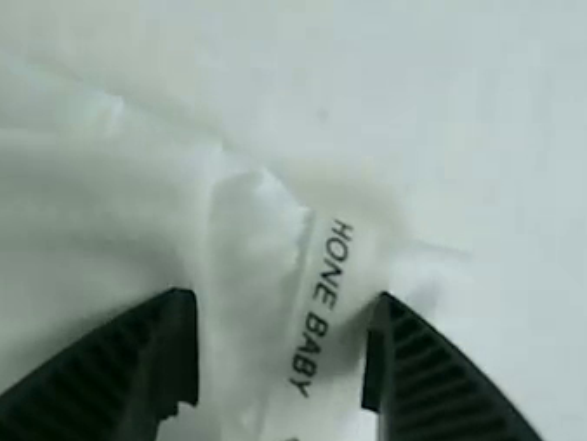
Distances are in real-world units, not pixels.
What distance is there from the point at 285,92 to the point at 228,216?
2.4 centimetres

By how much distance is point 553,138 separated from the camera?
148 millimetres

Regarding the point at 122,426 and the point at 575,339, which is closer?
the point at 122,426

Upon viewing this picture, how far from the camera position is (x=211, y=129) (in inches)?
5.22

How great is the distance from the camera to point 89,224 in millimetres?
125

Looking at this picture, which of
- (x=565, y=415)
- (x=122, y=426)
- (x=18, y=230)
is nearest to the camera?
(x=122, y=426)

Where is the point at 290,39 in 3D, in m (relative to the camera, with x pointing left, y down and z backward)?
(0.000, -0.032, -0.136)

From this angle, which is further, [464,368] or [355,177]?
[355,177]

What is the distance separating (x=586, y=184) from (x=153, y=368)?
87mm

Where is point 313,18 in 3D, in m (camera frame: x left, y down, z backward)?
(-0.003, -0.035, -0.137)

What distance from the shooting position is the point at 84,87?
0.414ft

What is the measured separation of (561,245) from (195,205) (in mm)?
69

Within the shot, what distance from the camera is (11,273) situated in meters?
0.125

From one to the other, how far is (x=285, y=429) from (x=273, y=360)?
1.3 cm

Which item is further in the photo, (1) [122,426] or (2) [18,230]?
(2) [18,230]

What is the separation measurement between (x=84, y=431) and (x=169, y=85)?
6.0 cm

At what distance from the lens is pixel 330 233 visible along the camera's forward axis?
5.30 inches

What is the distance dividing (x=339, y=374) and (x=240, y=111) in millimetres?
48

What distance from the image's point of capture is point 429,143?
0.466ft

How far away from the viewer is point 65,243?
12.6 cm

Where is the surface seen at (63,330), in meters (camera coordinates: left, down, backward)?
(0.038, 0.018, -0.127)

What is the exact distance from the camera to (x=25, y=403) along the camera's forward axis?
100 mm

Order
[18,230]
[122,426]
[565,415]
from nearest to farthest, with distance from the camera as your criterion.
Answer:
[122,426] → [18,230] → [565,415]
